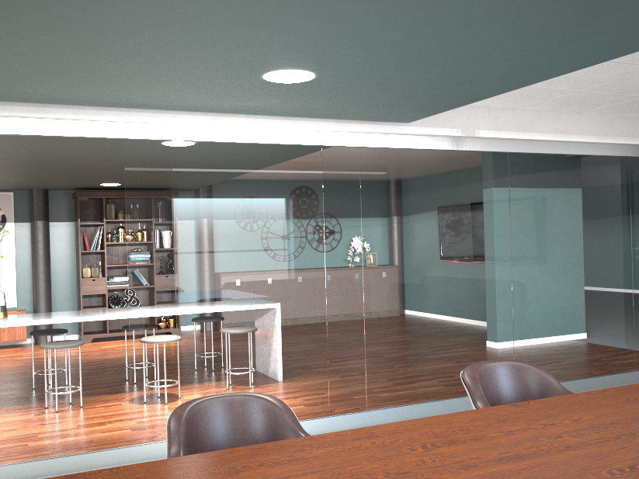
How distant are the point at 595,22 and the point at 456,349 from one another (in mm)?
2890

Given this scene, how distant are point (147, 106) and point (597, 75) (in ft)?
8.69

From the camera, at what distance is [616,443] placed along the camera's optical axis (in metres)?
1.77

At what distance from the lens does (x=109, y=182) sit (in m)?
8.35

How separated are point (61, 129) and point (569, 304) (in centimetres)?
392

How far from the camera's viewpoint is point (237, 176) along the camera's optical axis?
4288 mm

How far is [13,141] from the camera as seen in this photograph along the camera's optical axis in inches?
197

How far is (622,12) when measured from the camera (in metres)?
2.44

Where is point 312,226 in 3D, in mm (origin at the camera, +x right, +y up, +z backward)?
(-46, 86, -4499)

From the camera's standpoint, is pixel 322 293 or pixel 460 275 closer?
pixel 322 293

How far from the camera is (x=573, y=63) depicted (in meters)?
3.15

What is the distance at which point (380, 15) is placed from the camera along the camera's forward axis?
240 centimetres

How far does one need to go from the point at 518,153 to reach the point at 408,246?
1.21m

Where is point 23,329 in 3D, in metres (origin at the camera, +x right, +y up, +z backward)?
(-3.77, -1.15, -8.81)

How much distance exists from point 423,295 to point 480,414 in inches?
109

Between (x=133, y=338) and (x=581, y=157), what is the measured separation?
12.2 feet

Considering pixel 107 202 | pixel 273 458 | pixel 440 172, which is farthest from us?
pixel 107 202

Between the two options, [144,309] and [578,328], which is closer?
[144,309]

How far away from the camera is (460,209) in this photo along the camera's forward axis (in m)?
4.99

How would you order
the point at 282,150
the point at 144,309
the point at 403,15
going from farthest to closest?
the point at 282,150 > the point at 144,309 > the point at 403,15

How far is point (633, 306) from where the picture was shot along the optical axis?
18.7ft

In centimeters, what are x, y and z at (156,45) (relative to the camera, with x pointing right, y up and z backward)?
(-63, 76, -269)
